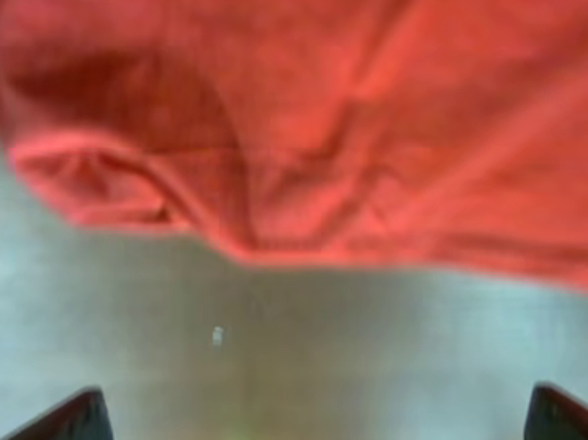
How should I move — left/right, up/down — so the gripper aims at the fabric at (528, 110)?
8 cm right, 2 cm up
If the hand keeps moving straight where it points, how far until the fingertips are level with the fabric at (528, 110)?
~14 cm
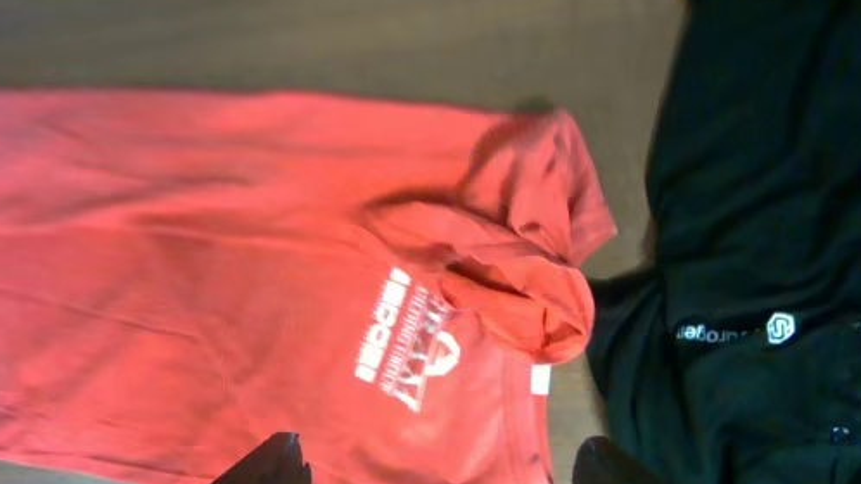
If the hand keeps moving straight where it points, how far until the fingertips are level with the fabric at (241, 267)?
~38 cm
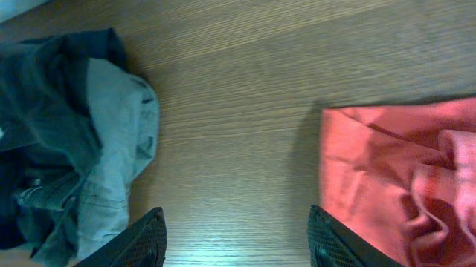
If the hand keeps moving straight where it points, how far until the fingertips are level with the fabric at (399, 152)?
~13 cm
